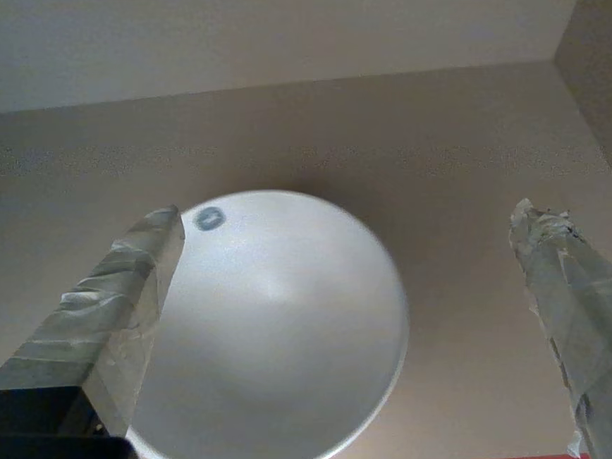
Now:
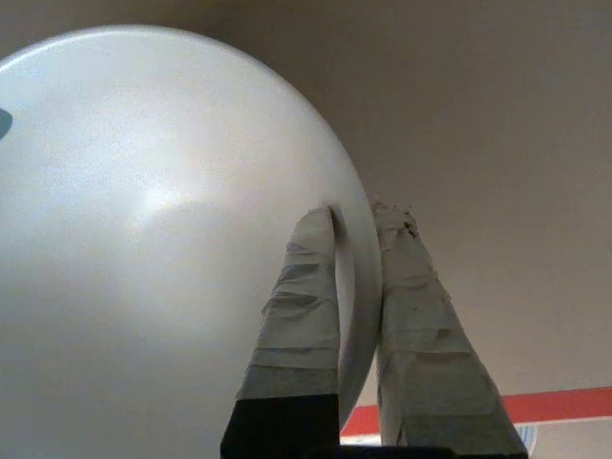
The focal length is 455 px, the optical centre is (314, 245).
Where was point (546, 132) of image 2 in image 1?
[483, 278]
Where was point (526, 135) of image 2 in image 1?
[469, 280]
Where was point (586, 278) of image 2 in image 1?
[520, 378]
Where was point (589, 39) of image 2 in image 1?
[507, 220]
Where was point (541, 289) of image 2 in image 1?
[488, 386]
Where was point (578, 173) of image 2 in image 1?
[508, 305]
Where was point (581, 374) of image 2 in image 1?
[523, 449]
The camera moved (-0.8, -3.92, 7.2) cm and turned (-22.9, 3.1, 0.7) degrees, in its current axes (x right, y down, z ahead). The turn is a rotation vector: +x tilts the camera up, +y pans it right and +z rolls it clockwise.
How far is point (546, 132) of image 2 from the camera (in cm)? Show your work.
In image 1: (483, 278)
Lens distortion: small
Without the rotation = (483, 278) rotated by (22.9, -3.1, -0.7) degrees = (463, 90)
Disparity in x = 463 - 546 = -83 px
Pixels from centre = 463 - 314 = 149 px
Depth = (focal length * move right - pixels from centre * move ahead) / disparity = (455 * (-0.8) - 149 * 7.2) / (-83) = (-364 - 1072.8) / (-83) = -1436.8 / (-83) = 17.3 cm
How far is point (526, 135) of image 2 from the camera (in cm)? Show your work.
In image 1: (469, 280)
Lens distortion: small
Without the rotation = (469, 280) rotated by (22.9, -3.1, -0.7) degrees = (448, 92)
Disparity in x = 448 - 526 = -78 px
Pixels from centre = 448 - 314 = 134 px
Depth = (focal length * move right - pixels from centre * move ahead) / disparity = (455 * (-0.8) - 134 * 7.2) / (-78) = (-364 - 964.8) / (-78) = -1328.8 / (-78) = 17.0 cm
